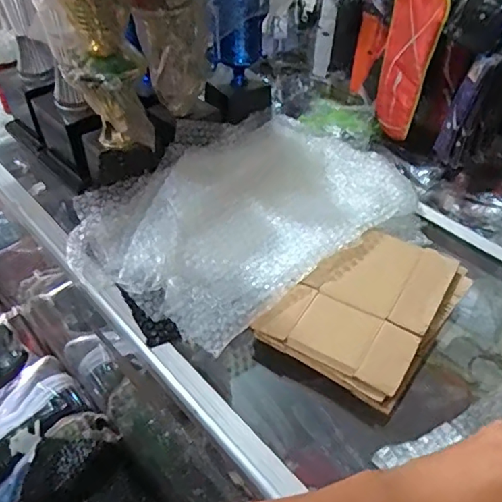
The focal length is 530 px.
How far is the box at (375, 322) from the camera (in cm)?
57.9
